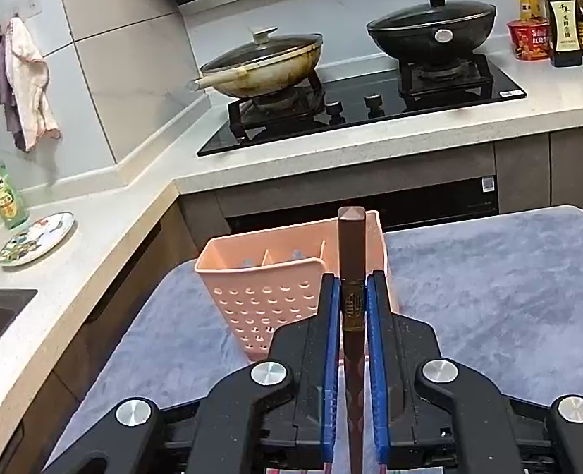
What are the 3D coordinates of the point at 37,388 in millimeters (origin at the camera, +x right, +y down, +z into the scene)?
(-357, 218, 509)

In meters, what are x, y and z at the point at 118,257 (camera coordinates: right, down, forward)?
(-0.306, 0.043, 0.734)

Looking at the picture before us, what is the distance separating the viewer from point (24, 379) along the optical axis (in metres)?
0.490

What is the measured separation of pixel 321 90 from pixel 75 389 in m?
0.953

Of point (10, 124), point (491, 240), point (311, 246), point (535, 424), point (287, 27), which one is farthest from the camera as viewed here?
point (287, 27)

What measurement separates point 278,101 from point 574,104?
71.2 cm

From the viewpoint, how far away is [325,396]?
0.081 meters

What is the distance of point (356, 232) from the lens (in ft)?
0.359

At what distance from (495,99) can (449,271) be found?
1.595 feet

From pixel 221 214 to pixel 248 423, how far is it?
92.0 centimetres

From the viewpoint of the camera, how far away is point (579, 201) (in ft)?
2.610

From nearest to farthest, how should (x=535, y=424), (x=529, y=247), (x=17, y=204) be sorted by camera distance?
(x=535, y=424), (x=529, y=247), (x=17, y=204)

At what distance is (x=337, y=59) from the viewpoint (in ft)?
4.218

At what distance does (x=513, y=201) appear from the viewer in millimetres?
828

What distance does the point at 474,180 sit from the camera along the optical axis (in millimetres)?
821

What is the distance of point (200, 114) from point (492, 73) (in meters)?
0.901

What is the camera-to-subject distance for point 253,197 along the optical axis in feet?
3.065

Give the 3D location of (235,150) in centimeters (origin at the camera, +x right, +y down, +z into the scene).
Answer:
(-13.0, -19.3, 97.8)

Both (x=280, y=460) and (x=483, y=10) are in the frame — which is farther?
(x=483, y=10)

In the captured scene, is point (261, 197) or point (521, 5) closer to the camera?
point (261, 197)

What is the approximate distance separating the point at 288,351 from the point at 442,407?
0.035 metres

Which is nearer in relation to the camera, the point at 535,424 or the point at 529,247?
the point at 535,424

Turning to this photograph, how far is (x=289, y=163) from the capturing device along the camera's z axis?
33.93 inches
